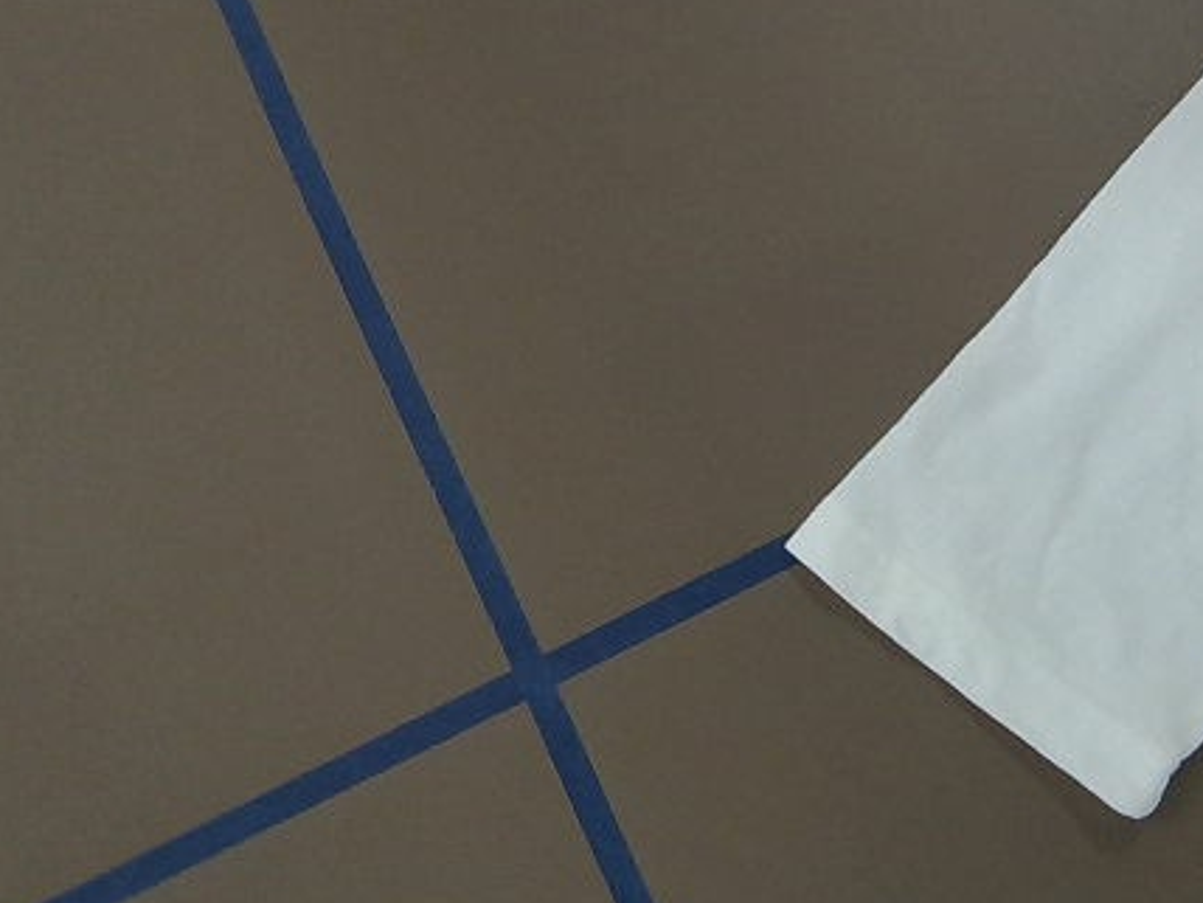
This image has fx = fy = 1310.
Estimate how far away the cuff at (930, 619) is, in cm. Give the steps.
Real size ~ 12.9 cm
Edges: (805, 524), (1158, 793)
Size in pixels = sqrt((1158 - 805)**2 + (793 - 524)**2) = 444 px
Depth = focal length * real size / size in pixels = 1310 * 12.9 / 444 = 38.1 cm
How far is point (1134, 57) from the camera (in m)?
0.435
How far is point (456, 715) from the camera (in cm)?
38.9
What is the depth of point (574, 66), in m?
0.437
